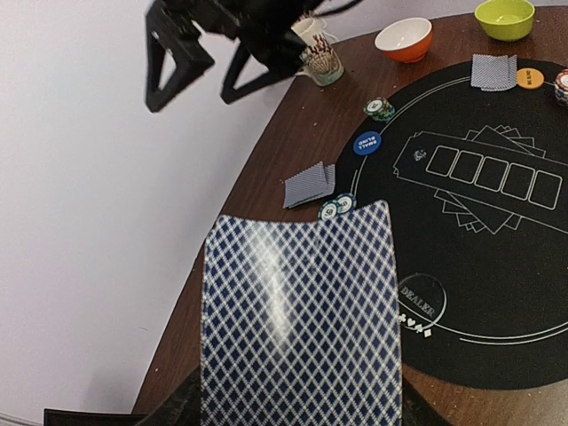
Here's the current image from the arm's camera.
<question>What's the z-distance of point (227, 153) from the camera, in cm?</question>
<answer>~63.4 centimeters</answer>
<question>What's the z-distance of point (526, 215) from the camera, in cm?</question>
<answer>~25.5 centimeters</answer>
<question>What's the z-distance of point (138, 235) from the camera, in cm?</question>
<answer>~51.8 centimeters</answer>
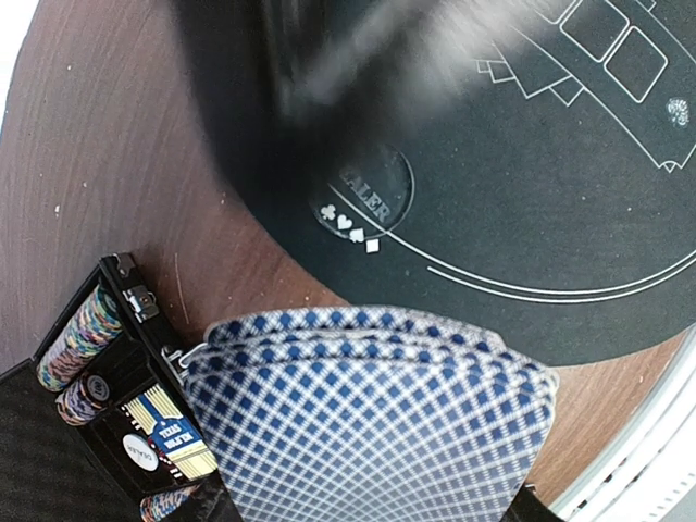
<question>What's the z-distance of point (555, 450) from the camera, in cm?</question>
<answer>~22.6 centimeters</answer>
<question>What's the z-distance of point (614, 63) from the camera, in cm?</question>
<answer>~16.1 centimeters</answer>
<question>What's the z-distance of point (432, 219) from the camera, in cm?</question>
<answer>~20.6 centimeters</answer>
